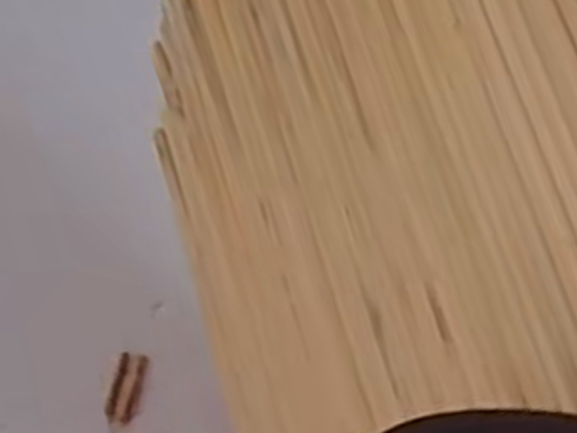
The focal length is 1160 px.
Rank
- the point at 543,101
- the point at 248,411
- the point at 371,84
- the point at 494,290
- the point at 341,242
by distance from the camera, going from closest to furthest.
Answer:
the point at 543,101 < the point at 494,290 < the point at 371,84 < the point at 341,242 < the point at 248,411

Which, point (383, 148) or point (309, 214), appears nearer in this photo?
point (383, 148)

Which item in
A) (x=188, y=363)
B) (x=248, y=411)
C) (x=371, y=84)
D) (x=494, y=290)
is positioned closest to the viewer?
(x=494, y=290)

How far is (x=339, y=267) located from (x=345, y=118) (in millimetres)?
63

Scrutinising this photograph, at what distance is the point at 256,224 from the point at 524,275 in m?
0.22

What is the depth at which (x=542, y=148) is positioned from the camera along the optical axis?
0.32 m

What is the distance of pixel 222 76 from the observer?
0.56 metres

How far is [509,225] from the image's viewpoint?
1.130ft

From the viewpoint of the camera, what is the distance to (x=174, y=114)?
2.030 feet

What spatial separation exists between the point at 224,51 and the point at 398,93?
168 mm

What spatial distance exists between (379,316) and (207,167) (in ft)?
0.60

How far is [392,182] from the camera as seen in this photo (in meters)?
0.42

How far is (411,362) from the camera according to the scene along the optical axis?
0.42 metres

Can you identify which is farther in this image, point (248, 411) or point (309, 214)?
point (248, 411)

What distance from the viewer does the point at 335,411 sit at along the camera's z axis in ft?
1.58

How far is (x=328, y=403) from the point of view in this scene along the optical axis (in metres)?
0.49

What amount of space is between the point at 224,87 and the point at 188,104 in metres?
0.05

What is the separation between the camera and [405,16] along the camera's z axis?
38.4cm

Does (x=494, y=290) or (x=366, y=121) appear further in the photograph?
(x=366, y=121)

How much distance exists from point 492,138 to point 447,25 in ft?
0.13

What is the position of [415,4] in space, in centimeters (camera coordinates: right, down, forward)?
(4.1, -6.9, 37.7)

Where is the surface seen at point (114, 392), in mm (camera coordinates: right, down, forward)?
(-95, 97, 647)

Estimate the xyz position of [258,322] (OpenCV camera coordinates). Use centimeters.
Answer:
(-1.4, 5.1, 56.2)
